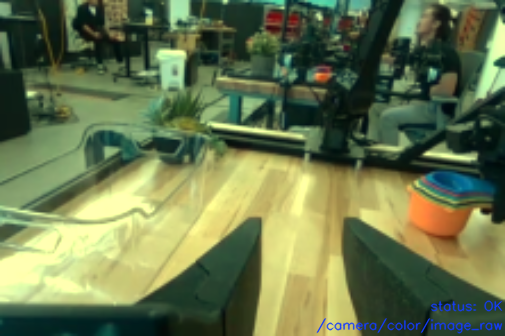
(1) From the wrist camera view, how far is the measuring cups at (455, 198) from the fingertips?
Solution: About 0.439 m
